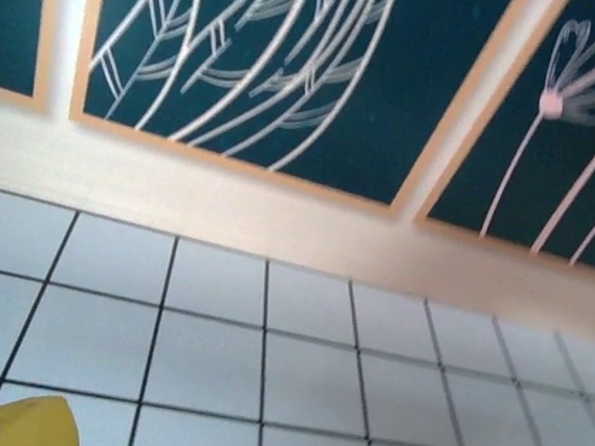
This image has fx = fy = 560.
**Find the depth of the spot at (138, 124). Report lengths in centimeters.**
about 52.3cm

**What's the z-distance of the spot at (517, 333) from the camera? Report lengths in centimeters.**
about 69.0cm

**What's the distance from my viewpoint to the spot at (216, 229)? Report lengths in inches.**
about 23.7in

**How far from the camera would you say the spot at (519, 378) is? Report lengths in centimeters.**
about 62.7cm

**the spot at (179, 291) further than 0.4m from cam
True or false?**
true

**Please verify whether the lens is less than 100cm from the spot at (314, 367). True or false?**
true

